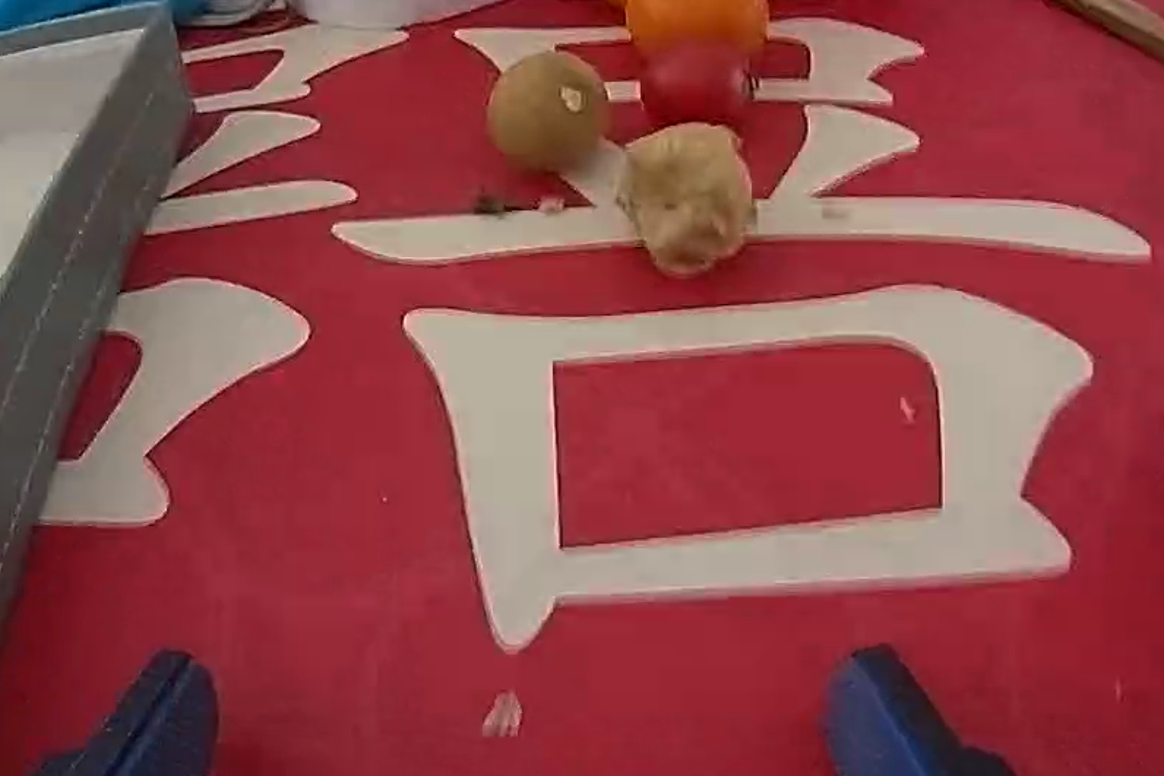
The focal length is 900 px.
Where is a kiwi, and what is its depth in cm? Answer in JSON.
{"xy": [546, 108], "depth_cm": 17.6}
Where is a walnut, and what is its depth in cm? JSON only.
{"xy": [685, 199], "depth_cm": 15.8}
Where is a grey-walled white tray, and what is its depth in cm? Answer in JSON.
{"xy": [60, 247], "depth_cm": 15.2}
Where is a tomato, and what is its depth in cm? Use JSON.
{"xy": [692, 82], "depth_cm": 18.7}
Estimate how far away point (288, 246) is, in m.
0.184
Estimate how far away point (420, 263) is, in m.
0.177
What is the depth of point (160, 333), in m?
0.171
